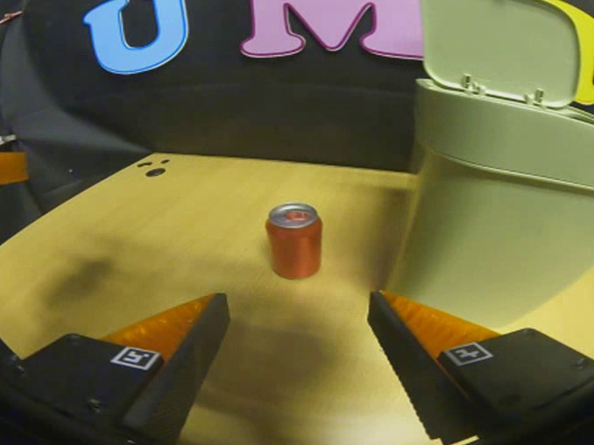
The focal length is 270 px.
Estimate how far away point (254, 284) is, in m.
0.33
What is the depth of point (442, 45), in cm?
18.1
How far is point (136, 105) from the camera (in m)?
0.56
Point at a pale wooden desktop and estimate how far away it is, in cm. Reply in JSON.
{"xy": [152, 226], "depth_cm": 44.5}
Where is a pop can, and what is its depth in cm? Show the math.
Location: (293, 241)
Edge pixels: (268, 241), (322, 241)
Size in pixels = 322 - 268 = 54 px
True size ~ 6.1 cm
Depth = focal length * true size / size in pixels = 270 * 6.1 / 54 = 30.5 cm
